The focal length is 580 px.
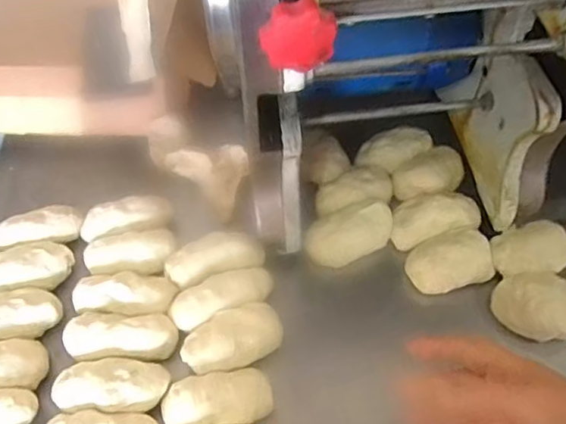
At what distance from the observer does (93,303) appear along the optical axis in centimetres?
56.1

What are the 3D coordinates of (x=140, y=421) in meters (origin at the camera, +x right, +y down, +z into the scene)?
(-0.121, 0.179, 0.489)

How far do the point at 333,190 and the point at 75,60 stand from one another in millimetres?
356

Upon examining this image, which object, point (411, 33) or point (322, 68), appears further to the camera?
point (411, 33)

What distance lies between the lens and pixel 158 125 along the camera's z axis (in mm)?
692

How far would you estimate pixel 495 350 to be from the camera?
39.1 centimetres

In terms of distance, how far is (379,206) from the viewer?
0.614 m

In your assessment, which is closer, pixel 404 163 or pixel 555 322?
pixel 555 322

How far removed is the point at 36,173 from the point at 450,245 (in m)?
0.491

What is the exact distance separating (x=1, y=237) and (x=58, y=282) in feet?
0.290

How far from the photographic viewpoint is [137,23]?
463 mm

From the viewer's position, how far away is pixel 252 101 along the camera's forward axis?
0.424 m

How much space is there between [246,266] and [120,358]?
5.97 inches

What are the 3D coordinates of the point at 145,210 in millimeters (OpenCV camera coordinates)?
(-150, -1, 628)

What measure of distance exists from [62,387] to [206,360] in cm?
13.1

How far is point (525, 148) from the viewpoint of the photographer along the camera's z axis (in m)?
0.539

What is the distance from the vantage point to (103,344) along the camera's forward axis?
20.84 inches

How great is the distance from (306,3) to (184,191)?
0.398m

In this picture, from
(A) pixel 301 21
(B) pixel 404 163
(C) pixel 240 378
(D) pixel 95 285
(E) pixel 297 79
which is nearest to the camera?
(A) pixel 301 21

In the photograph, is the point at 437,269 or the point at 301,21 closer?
the point at 301,21

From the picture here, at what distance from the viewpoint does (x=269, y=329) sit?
0.539 metres

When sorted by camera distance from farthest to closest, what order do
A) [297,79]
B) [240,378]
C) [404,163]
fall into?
1. [404,163]
2. [240,378]
3. [297,79]

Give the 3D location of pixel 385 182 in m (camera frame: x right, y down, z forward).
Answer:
(0.110, -0.032, 0.636)
